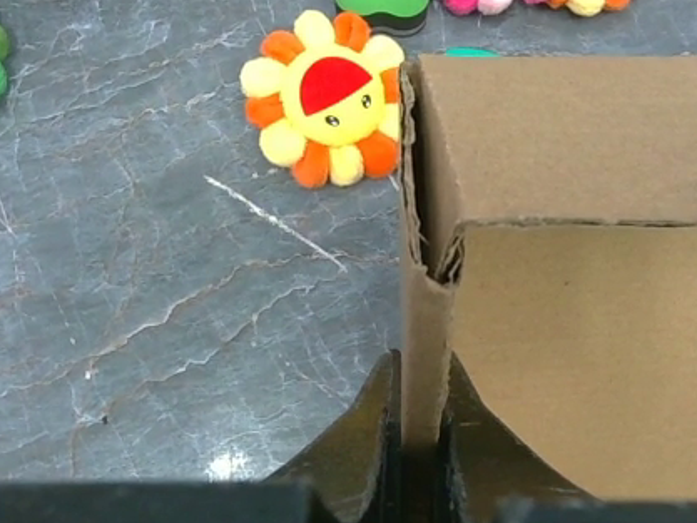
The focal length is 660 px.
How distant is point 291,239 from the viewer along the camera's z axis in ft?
0.86

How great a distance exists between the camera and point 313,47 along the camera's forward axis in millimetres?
258

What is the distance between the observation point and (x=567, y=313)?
0.17 m

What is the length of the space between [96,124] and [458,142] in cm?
21.8

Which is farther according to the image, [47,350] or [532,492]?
[47,350]

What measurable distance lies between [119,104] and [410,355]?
0.743 ft

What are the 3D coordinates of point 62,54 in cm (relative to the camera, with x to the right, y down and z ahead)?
(-11.6, -8.5, 28.6)

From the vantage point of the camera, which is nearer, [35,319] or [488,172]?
[488,172]

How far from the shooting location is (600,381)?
176mm

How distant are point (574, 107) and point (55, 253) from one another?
21.7 cm

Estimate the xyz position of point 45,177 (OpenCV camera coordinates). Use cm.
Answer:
(-11.7, -3.2, 27.2)

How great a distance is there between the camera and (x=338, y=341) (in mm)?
251

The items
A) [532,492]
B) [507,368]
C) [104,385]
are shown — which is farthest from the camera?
[104,385]

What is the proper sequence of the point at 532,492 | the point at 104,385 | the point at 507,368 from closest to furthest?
the point at 532,492 < the point at 507,368 < the point at 104,385

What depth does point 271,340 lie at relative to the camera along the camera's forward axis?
9.94 inches

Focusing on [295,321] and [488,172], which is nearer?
[488,172]

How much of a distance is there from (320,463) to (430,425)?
0.02 meters

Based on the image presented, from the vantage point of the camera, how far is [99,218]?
10.51 inches

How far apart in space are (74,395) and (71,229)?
0.06m

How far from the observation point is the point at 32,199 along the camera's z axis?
0.27m

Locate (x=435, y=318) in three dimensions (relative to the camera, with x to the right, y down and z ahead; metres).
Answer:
(0.012, 0.008, 0.086)

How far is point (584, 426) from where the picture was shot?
0.18 metres

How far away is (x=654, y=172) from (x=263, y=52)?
7.77 inches
